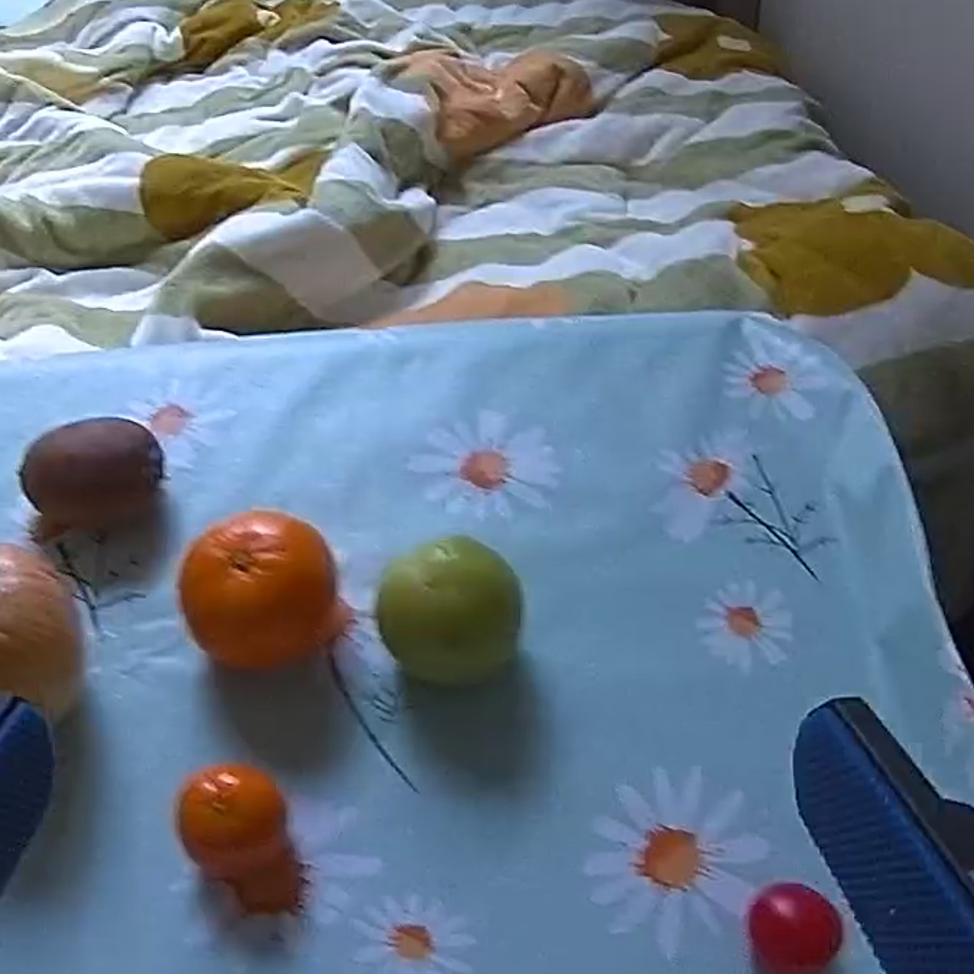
Tallying items from right to left across the image, does the kiwi at x=93, y=466 get tallied before the red cherry tomato at x=794, y=932?
No
A tool is carried from the green apple at x=451, y=610 straight over to the red cherry tomato at x=794, y=932. Does it head left or right in the picture?
Right
Does the kiwi at x=93, y=466 fail to be farther from the lens than the red cherry tomato at x=794, y=932?
No
If a pointer landed on the small mandarin at x=234, y=809 when it was meant for the green apple at x=451, y=610, which direction would correct it, left or right?
Right
If the gripper is at the image centre, which way, left or right, must it move in the image to reach the kiwi at x=93, y=466?
Left
